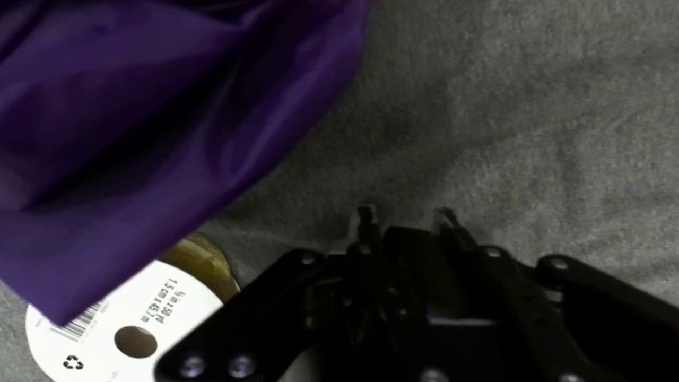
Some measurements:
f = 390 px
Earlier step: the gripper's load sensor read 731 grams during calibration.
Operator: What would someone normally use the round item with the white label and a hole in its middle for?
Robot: Holding wound ribbon
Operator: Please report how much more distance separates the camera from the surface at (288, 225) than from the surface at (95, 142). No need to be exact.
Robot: ~10 cm.
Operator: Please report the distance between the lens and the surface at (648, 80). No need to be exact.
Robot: ~17 cm.
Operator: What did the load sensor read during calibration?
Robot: The load sensor read 731 grams.
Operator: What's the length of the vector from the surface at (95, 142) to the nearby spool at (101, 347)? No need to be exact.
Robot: ~15 cm.
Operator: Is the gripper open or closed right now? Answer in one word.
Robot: Open
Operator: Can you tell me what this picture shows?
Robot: A dark gripper reaches over a grey cloth surface, with shiny purple material partly covering a ribbon spool that has a white label.
